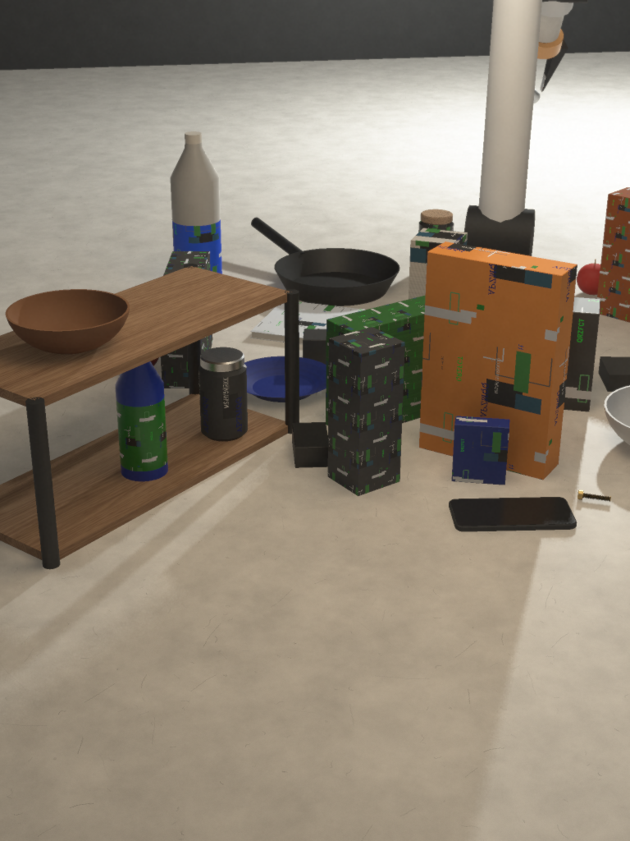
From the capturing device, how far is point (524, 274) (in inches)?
62.86

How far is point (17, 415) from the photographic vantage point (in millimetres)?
1878

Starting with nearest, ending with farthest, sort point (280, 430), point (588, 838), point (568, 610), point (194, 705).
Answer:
point (588, 838) < point (194, 705) < point (568, 610) < point (280, 430)

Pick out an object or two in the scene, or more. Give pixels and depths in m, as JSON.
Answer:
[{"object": "pan", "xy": [331, 272], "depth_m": 2.484}, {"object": "phone", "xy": [512, 514], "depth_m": 1.591}]

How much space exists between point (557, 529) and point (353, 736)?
47.8 cm

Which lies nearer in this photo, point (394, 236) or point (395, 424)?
point (395, 424)

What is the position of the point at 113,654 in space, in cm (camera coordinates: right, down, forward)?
(-21.4, 24.8, 133.1)

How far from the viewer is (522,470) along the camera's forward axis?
67.09 inches

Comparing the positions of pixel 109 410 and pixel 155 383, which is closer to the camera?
pixel 155 383

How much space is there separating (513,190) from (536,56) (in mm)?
222

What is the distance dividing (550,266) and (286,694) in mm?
668

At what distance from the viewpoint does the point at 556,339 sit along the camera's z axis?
63.29 inches

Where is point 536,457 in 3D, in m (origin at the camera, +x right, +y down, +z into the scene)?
(0.299, 0.049, 1.685)

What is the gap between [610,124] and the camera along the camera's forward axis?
12.417ft

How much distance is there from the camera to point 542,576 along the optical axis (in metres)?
1.47

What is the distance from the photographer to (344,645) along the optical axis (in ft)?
4.42

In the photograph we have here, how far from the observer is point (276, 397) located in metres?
1.89

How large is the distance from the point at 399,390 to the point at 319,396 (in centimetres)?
33.5
